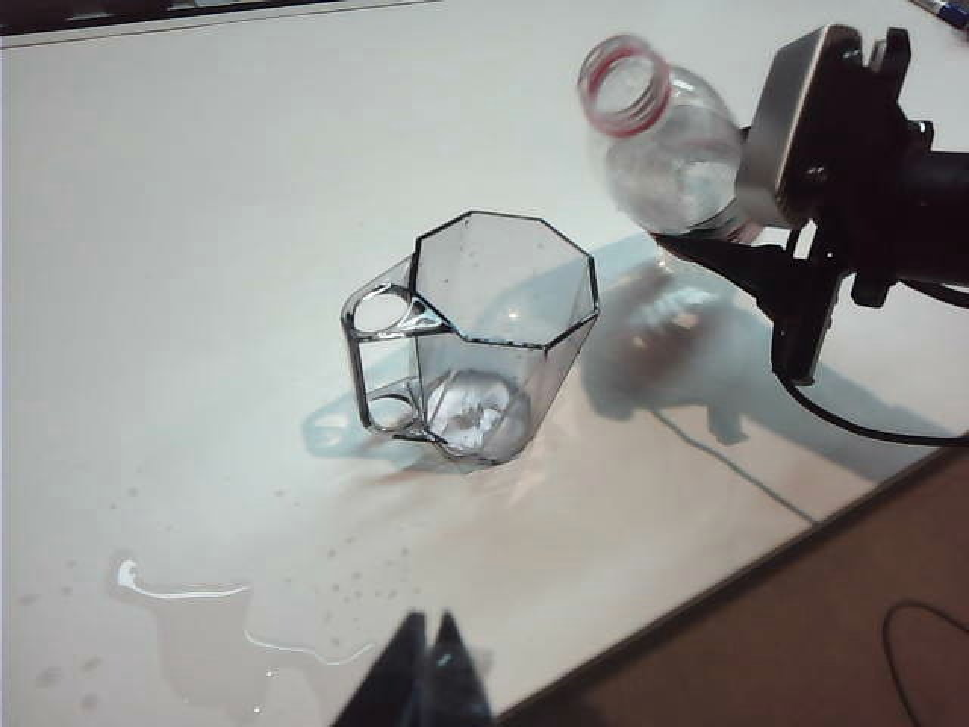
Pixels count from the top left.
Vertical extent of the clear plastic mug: 10.1cm
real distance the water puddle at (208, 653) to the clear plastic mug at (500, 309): 19.0cm
